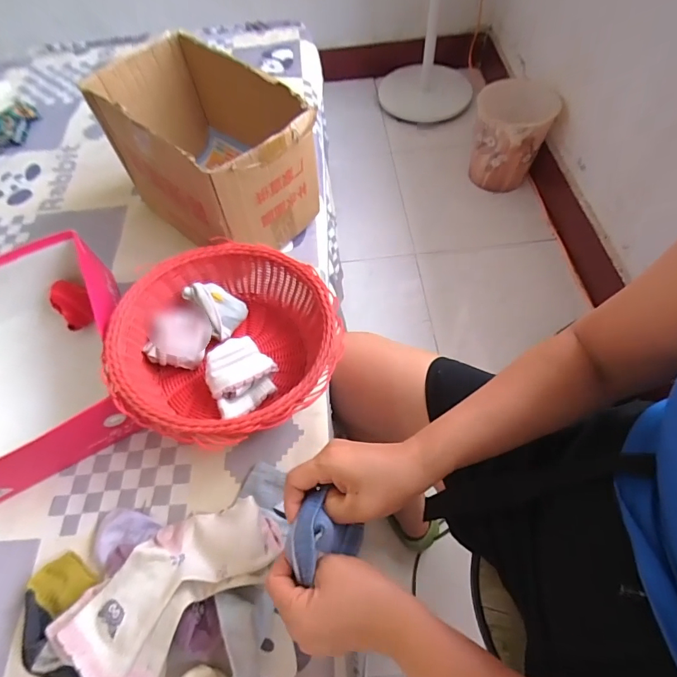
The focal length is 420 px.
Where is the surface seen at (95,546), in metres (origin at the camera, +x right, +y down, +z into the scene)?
(-0.284, 0.242, 0.487)

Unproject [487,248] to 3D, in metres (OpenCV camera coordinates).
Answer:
(0.451, -0.271, 1.258)

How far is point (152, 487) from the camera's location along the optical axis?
521 millimetres

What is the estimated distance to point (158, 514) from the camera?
0.50m

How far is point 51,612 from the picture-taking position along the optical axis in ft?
1.49

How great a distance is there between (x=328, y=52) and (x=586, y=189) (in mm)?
1372

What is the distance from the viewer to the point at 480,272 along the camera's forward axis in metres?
1.30

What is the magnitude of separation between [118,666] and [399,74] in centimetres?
188.5

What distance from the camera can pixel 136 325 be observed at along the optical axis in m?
0.55

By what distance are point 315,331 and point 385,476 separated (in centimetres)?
27.9

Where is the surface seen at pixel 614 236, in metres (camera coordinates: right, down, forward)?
(0.691, -0.256, 1.045)

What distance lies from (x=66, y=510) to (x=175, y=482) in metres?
0.14

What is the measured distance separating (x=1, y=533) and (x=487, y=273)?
4.143ft

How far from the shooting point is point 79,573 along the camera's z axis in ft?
1.55

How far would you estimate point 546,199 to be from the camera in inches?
49.96

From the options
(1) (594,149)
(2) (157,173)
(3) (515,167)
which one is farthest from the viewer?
(3) (515,167)

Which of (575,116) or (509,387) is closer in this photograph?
(509,387)

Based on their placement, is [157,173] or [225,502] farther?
[157,173]

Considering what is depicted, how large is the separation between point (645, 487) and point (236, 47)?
1243 mm

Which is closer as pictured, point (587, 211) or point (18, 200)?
point (18, 200)

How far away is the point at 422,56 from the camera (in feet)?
5.60

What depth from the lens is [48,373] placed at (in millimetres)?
637

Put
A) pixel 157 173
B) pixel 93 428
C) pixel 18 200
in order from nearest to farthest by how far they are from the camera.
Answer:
pixel 93 428, pixel 157 173, pixel 18 200
